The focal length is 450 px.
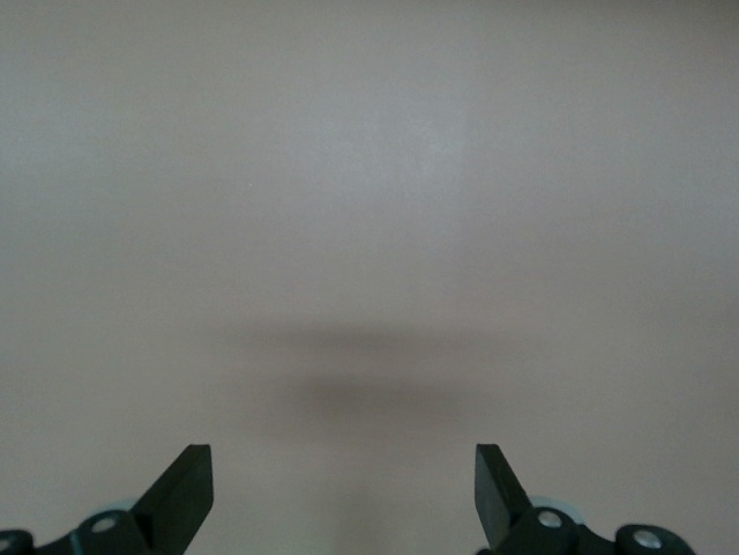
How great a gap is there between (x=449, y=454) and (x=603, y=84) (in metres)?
0.51

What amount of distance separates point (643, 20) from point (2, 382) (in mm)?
960

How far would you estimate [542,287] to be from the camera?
0.58m

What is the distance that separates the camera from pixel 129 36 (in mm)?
555

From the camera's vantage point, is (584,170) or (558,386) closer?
(584,170)

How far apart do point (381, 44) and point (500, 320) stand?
378 mm

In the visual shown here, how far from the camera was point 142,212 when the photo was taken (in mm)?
583

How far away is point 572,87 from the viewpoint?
0.55m

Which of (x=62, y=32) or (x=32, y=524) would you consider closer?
(x=62, y=32)

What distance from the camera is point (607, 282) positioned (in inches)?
22.60

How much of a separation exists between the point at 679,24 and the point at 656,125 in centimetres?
11.6

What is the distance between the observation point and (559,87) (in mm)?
546

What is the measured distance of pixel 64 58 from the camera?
561 millimetres

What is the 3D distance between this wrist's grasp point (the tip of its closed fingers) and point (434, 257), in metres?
0.43

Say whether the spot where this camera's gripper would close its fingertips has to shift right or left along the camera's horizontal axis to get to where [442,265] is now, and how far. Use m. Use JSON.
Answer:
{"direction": "right", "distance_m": 0.100}

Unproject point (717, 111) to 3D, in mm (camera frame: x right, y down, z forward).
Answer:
(421, -209, 542)

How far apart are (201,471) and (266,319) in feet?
1.52

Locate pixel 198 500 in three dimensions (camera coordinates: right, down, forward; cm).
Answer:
(-5.5, 6.8, 13.9)

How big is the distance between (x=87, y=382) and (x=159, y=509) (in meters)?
0.61

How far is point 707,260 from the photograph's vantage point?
22.28 inches

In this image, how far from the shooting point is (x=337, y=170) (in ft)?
1.86

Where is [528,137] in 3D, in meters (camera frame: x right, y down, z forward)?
(0.193, -0.181, 0.555)

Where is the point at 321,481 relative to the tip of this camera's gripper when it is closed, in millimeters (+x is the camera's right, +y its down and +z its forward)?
(-62, 215, 459)

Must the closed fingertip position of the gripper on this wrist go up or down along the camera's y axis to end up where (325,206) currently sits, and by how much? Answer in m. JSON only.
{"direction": "up", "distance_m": 0.160}
